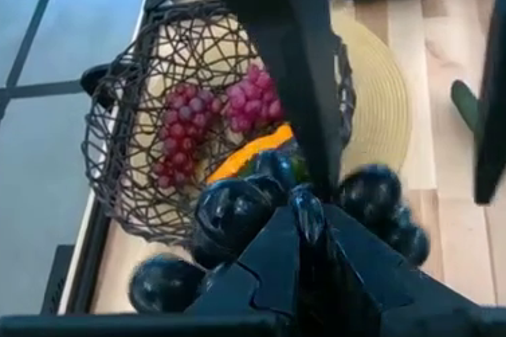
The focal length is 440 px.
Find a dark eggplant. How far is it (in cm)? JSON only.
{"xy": [371, 187], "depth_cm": 13.0}
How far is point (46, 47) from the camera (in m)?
2.123
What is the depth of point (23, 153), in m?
1.845
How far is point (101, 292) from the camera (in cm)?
52.6
